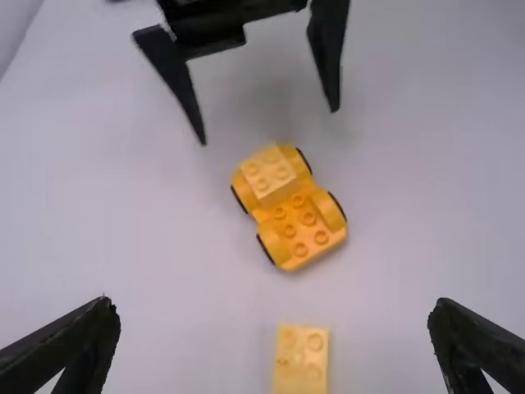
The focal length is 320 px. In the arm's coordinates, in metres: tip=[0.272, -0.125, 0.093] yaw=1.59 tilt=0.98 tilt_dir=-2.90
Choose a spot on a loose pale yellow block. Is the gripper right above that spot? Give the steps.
Loose pale yellow block: at (301, 361)
Spot straight below the gripper: (337, 344)
Gap right in the picture ≈ -0.020 m
Gap up in the picture ≈ -0.011 m
Picture right, in the arm's axes = (cos(yaw), sin(yaw)) = (cos(1.59), sin(1.59)) = (-0.019, 1.000)
Picture up, in the arm's axes = (-sin(yaw), cos(yaw)) = (-1.000, -0.019)
Move = gap right * picture right + gap up * picture up = -0.020 * (-0.019, 1.000) + (-0.011) * (-1.000, -0.019) = (0.011, -0.020) m
New position = tip + move = (0.272, -0.125) + (0.011, -0.020) = (0.283, -0.145) m
Length of the move = sqrt(0.011^2 + (-0.020)^2) = 0.023 m
Lined up (within 0.02 m)? 0.023 >= 0.02, so no
